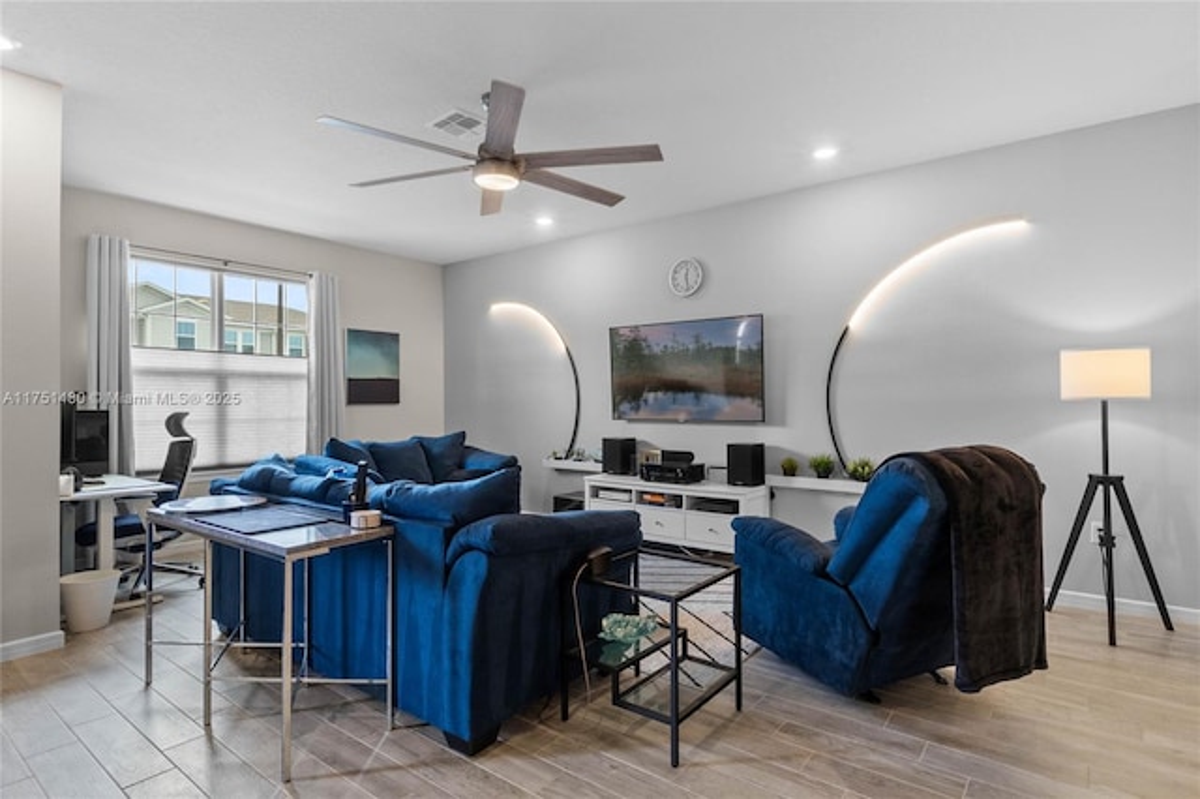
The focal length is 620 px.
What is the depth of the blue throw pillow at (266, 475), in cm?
307.8
